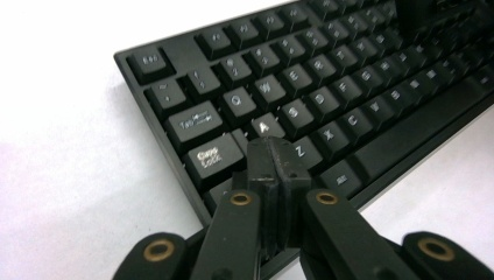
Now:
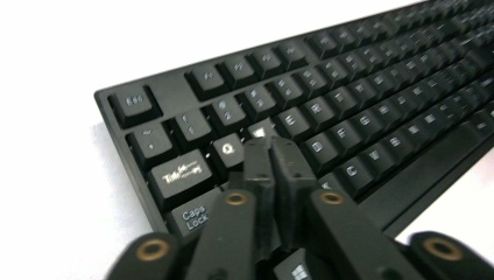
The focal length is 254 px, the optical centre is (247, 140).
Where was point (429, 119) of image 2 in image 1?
[430, 74]
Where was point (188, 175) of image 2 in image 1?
[201, 123]
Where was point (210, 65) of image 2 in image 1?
[218, 28]
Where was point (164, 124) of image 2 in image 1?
[178, 81]
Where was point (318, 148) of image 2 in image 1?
[321, 100]
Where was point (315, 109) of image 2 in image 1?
[317, 65]
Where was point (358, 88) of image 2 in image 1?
[359, 46]
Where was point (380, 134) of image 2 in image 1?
[381, 89]
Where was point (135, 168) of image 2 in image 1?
[154, 119]
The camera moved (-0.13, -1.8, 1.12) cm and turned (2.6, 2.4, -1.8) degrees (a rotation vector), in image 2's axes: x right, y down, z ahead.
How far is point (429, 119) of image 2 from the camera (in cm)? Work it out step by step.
Same point in image 1: (430, 74)
Lens distortion: small
Corrected for the turn = (430, 74) rotated by (-2.6, -2.4, 1.8) degrees = (414, 93)
Disparity in y = 93 − 119 = -26 px
Pixels from centre = 93 − 140 = -47 px
Depth = (focal length × move down − pixels from centre × move ahead) / disparity = (254 × (-1.8) − (-47) × 1.12) / (-26) = (-457.2 − (-52.64)) / (-26) = -404.56 / (-26) = 15.6 cm
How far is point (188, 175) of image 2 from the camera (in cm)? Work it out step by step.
Same point in image 1: (201, 123)
Lens distortion: small
Corrected for the turn = (201, 123) rotated by (-2.6, -2.4, 1.8) degrees = (190, 133)
Disparity in y = 133 − 175 = -42 px
Pixels from centre = 133 − 140 = -7 px
Depth = (focal length × move down − pixels from centre × move ahead) / disparity = (254 × (-1.8) − (-7) × 1.12) / (-42) = (-457.2 − (-7.84)) / (-42) = -449.36 / (-42) = 10.7 cm
